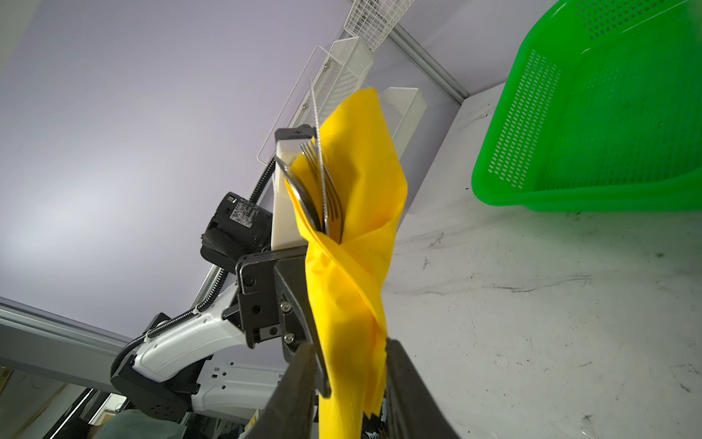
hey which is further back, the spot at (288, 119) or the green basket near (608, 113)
The spot at (288, 119) sits farther back.
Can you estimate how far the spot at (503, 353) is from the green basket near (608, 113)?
approx 36.2 centimetres
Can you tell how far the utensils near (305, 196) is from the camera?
Estimated at 11.3 centimetres.
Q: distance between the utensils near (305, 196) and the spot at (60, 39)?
About 77.3 centimetres.
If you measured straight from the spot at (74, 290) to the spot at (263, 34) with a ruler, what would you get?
Looks like 71.9 centimetres.
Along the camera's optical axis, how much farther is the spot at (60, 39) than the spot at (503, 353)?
I'd say 16.7 centimetres.
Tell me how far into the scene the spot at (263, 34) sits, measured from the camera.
Roughly 60.8 centimetres from the viewpoint.
